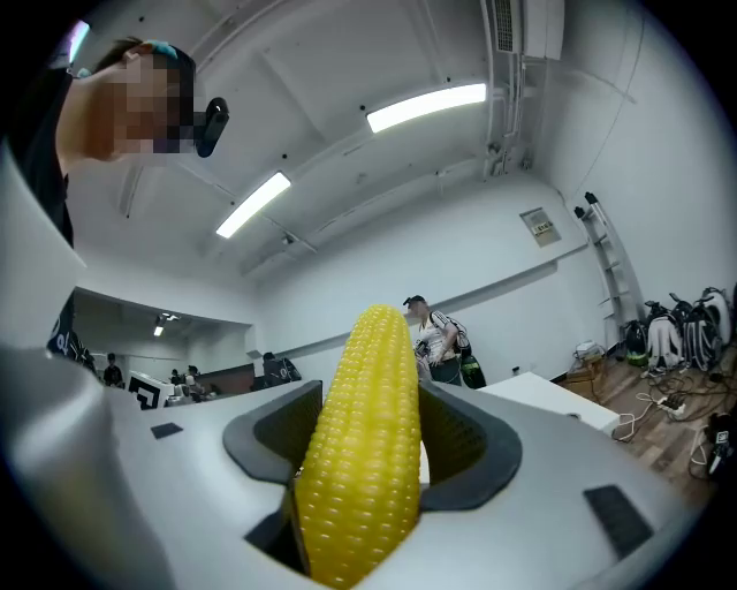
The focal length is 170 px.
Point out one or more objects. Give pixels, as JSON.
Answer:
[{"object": "corn cob", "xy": [363, 439]}]

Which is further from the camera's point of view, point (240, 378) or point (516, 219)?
point (240, 378)

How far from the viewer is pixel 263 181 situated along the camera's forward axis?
1.884 m

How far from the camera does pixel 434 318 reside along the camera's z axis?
1.657 m

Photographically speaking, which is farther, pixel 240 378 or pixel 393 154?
pixel 240 378

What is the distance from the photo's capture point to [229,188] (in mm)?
1771

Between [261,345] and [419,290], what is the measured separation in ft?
10.006

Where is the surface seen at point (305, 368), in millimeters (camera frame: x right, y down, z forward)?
(-1083, 1245, 2742)

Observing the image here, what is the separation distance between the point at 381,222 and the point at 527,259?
85.37 inches

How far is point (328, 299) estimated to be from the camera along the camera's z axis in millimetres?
2747

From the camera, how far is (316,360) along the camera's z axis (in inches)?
106.31

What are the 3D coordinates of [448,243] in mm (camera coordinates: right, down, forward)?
(1080, -702, 2209)

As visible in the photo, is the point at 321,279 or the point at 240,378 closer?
the point at 321,279

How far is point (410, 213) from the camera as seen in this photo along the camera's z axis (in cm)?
251.1

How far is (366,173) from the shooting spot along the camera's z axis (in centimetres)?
214.9

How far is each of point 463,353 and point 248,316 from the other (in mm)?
3659

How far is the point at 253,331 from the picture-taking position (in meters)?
3.030

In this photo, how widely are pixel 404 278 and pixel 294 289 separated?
2021 mm
